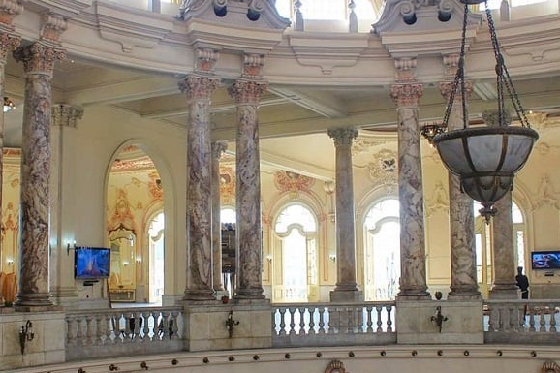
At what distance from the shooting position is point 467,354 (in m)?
15.3

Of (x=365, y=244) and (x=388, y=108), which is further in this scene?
(x=365, y=244)

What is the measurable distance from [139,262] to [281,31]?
21.0m

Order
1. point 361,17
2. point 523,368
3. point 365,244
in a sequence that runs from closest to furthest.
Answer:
point 523,368, point 361,17, point 365,244

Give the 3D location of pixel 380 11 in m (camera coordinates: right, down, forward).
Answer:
(2.18, -3.82, 17.33)

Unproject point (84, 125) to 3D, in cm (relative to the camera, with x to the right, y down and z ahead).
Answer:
(-476, -149, 1917)

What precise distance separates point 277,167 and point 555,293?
10330 millimetres

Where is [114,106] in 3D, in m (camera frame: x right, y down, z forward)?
(-4.24, -2.06, 20.20)

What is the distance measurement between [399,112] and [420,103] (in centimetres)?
316

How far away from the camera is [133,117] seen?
20914 millimetres

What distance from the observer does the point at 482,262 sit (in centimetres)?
2787

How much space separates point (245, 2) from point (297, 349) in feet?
22.8

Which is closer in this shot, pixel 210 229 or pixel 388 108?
pixel 210 229

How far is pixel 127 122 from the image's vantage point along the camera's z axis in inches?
816

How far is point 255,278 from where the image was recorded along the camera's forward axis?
15665mm

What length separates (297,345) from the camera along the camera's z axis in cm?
1549

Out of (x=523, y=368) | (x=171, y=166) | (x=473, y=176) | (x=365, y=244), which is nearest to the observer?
(x=473, y=176)

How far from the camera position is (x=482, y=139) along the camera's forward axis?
8.16 metres

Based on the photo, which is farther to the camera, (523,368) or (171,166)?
(171,166)

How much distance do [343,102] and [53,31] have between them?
360 inches

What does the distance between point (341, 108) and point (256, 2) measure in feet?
17.8

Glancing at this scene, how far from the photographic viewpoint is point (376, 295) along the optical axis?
3128cm

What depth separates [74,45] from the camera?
14.1 m
